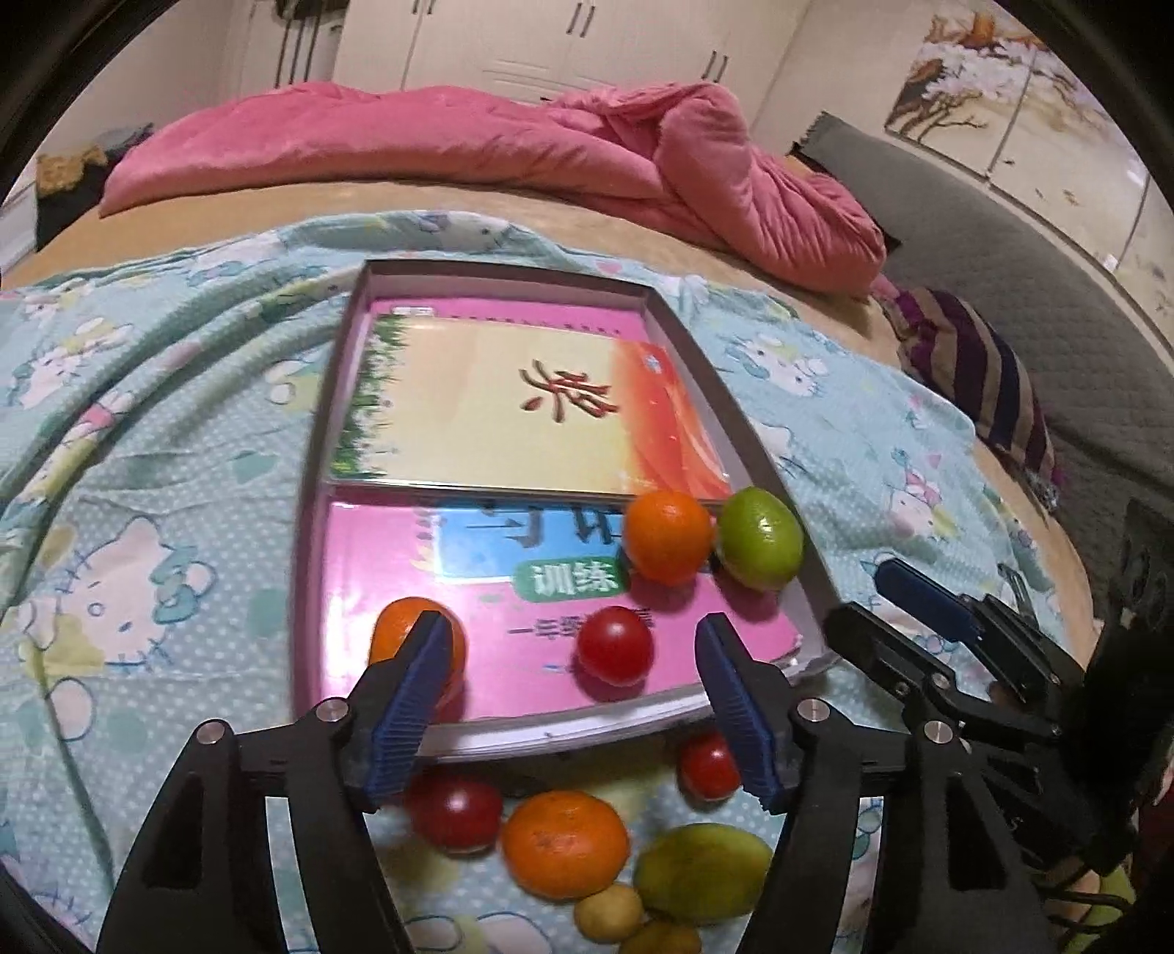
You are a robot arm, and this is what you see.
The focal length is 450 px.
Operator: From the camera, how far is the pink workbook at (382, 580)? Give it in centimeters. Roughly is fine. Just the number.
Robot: 17
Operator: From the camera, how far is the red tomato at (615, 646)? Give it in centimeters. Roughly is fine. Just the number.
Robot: 15
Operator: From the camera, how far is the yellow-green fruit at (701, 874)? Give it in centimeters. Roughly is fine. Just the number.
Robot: 11
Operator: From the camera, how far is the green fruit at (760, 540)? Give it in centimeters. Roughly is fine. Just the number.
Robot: 20
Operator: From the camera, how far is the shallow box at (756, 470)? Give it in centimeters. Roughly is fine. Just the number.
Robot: 24
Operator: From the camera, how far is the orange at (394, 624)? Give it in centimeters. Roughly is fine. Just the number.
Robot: 13
